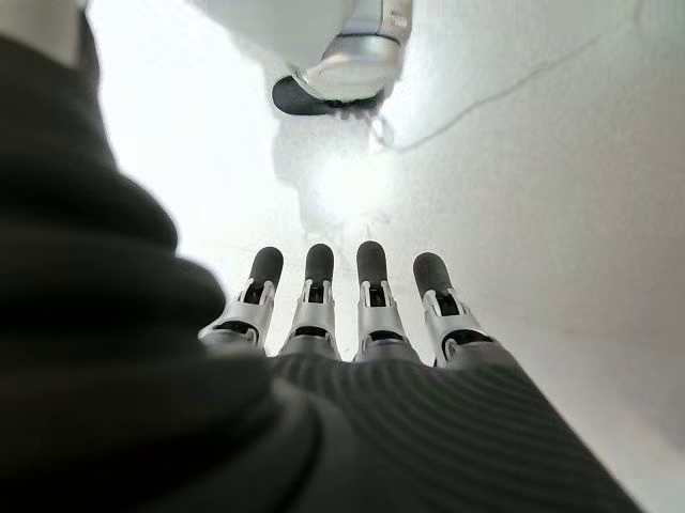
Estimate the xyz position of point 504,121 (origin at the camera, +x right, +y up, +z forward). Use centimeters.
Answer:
(28.7, 20.9, 48.2)

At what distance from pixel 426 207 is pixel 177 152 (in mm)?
448

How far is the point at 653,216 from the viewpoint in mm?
491

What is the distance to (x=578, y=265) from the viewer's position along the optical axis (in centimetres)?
52.9

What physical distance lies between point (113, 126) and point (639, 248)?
0.91m

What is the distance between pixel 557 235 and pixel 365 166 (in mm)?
333

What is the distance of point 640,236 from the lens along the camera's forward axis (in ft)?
1.65

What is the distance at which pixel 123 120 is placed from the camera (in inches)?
22.05

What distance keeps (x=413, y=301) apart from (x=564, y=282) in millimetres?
250

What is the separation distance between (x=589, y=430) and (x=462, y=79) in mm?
702

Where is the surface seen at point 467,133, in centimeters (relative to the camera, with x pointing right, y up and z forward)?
(23.6, 19.6, 49.4)

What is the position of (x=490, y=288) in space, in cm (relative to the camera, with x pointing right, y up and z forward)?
(31.0, -5.1, 56.2)

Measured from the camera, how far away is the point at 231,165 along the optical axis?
56.4cm

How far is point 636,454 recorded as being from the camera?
24.72 inches

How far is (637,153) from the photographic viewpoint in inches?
18.46

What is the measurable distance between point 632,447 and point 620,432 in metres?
0.06

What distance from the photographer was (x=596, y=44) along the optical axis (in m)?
0.44

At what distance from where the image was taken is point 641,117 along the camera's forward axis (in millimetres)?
456
